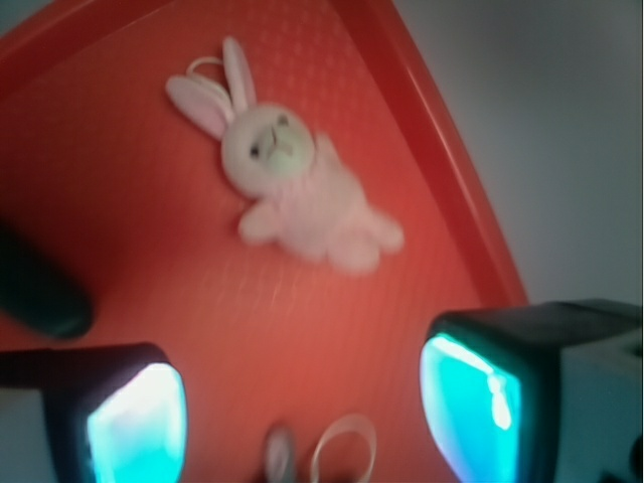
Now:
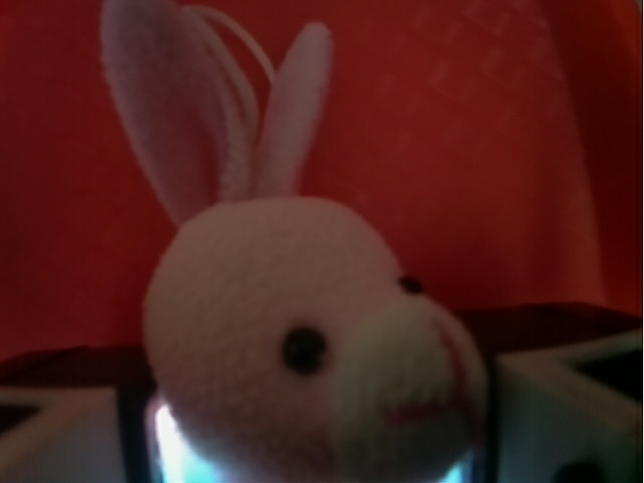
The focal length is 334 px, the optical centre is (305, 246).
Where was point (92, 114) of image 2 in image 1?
[158, 94]
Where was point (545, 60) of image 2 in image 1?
[340, 33]
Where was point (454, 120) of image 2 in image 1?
[309, 67]
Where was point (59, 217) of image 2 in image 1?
[154, 142]
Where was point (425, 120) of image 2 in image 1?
[297, 69]
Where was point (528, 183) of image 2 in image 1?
[346, 86]
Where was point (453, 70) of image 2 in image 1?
[303, 47]
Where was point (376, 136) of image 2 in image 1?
[280, 79]
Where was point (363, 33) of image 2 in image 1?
[264, 40]
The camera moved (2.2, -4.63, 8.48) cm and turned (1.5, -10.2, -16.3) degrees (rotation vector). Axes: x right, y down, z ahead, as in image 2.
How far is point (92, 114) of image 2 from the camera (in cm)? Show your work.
Match in image 1: (158, 94)
Lens distortion: too large to triangulate
Depth by eye ≈ 5.8 cm
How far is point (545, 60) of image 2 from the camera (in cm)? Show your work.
Match in image 1: (340, 33)
Lens distortion: too large to triangulate
Depth by eye ≈ 5.8 cm
